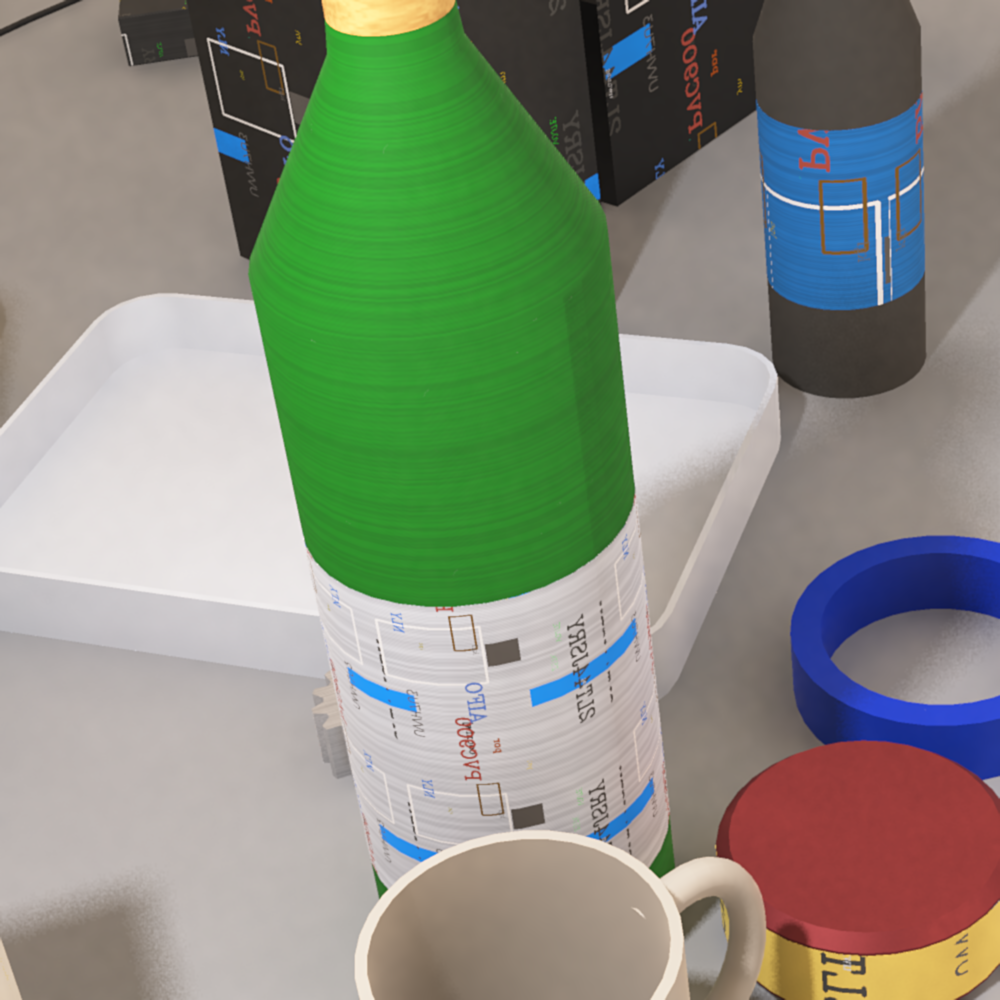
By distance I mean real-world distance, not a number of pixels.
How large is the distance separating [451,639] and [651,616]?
23.1 cm

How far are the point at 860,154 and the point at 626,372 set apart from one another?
0.428 feet

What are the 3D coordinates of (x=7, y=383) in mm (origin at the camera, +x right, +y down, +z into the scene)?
(-206, -49, 997)

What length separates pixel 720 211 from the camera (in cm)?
104.2

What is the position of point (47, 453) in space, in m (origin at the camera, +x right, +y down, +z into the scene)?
(-0.179, -0.018, 0.945)

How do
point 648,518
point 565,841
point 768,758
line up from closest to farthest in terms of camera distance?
point 565,841
point 768,758
point 648,518

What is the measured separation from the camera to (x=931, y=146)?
106.6 cm

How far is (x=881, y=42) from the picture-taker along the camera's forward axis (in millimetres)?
833

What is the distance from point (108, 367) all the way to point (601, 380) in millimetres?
446

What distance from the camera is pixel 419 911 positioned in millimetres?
606

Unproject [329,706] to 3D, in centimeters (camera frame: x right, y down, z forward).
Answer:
(-5.5, 6.7, 77.1)

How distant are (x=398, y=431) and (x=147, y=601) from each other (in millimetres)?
286

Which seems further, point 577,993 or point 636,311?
point 636,311

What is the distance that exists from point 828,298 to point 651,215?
6.81 inches

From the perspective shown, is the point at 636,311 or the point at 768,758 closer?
the point at 768,758

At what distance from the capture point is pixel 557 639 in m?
0.60

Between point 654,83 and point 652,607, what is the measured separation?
0.31 metres

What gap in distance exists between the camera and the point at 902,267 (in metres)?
0.89

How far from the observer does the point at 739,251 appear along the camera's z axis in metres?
1.01

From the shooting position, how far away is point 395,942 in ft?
1.97

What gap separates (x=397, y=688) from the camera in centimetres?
61.3

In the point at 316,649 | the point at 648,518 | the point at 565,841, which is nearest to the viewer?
the point at 565,841

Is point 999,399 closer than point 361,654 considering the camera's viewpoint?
No
